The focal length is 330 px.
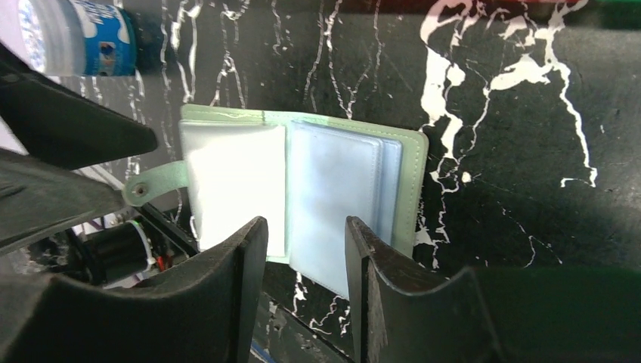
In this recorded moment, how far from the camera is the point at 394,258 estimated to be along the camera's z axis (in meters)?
0.092

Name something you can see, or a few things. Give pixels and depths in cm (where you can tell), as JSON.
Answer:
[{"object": "blue-and-white tin", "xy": [83, 38], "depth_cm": 27.5}, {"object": "clear bluish pockets", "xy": [332, 197]}]

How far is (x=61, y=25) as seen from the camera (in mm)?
263

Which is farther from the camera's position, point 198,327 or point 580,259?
point 580,259

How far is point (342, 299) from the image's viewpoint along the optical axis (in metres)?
0.211

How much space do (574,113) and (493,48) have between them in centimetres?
3.7

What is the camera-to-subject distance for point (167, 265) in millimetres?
387

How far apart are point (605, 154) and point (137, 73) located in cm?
36.1

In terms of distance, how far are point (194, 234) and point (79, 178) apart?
18.9cm

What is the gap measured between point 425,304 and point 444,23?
12.6 cm

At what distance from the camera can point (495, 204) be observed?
5.41 inches

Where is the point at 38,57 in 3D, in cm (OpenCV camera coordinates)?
(-23.8, -10.8, 27.3)

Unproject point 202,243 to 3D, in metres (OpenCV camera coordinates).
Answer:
(-0.081, 0.040, 0.224)

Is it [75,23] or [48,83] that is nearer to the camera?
[48,83]

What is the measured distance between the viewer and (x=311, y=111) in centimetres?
18.9

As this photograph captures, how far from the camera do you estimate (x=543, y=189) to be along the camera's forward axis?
12.5 centimetres

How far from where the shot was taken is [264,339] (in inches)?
11.47

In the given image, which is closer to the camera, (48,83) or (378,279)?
(378,279)
